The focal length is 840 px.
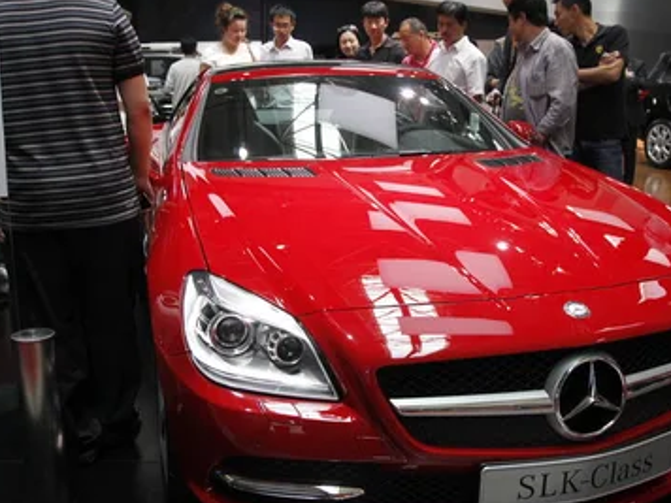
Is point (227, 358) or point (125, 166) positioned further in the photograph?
point (125, 166)

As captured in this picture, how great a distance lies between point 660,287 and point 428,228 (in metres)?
0.56

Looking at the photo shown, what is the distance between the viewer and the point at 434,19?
1168 cm

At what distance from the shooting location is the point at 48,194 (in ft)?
8.04

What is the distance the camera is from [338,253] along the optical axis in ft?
6.30

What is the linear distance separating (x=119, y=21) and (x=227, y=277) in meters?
0.94

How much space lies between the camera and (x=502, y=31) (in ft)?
39.8

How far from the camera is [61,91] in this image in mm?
2378

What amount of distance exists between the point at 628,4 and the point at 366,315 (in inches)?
427

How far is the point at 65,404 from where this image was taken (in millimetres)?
2680

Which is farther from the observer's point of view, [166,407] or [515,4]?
[515,4]

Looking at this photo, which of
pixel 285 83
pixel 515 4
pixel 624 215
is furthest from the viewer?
pixel 515 4

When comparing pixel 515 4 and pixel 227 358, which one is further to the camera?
pixel 515 4

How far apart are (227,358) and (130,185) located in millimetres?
976

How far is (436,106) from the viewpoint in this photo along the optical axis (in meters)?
3.05

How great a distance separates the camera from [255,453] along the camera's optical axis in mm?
1688

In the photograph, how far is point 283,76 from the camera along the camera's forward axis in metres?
3.12

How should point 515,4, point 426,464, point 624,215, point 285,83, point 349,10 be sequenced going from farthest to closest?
point 349,10
point 515,4
point 285,83
point 624,215
point 426,464

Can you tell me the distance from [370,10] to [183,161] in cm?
363

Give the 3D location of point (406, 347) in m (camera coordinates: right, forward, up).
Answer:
(0.14, 1.64, -0.19)

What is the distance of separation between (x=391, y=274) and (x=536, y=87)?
7.87 ft

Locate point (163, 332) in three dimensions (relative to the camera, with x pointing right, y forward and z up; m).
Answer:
(-0.39, 1.92, -0.18)

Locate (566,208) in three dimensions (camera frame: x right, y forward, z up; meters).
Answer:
(0.63, 2.23, 0.12)
